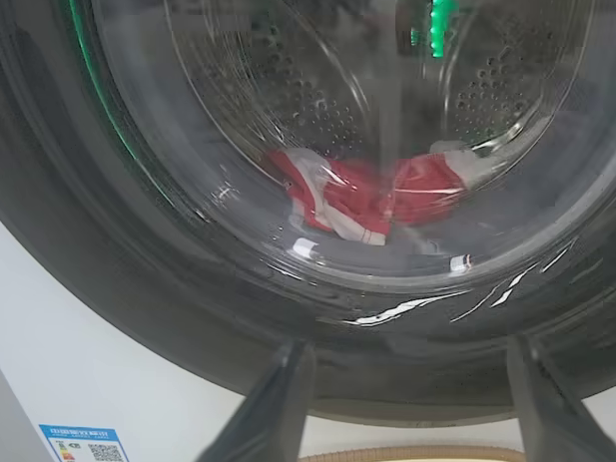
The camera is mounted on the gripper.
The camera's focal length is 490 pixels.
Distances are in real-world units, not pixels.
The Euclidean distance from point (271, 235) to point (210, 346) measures 9cm.
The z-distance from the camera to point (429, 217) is 38cm.
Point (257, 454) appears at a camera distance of 7cm.
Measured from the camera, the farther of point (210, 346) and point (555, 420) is point (210, 346).
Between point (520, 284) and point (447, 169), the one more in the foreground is point (520, 284).
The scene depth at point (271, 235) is 37cm.
